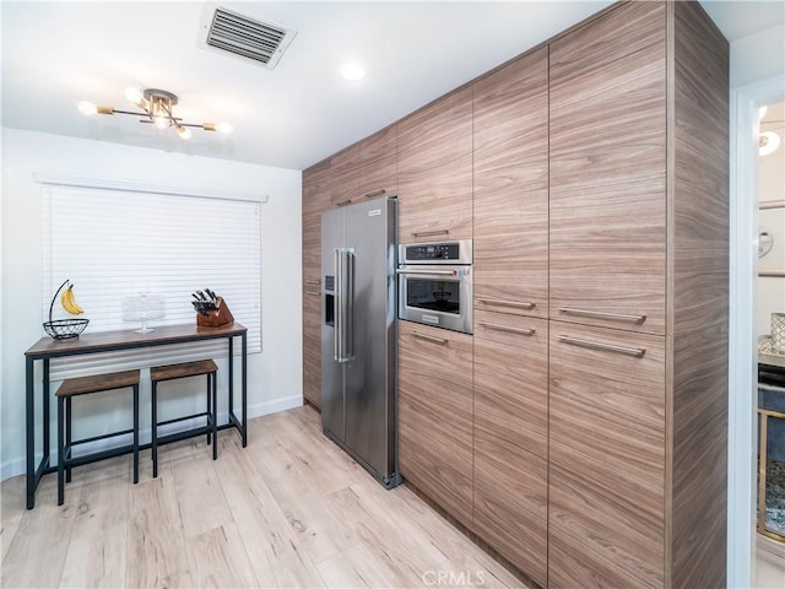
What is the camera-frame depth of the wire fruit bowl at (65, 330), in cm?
249.0
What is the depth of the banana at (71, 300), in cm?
259.6
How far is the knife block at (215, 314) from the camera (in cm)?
296.9
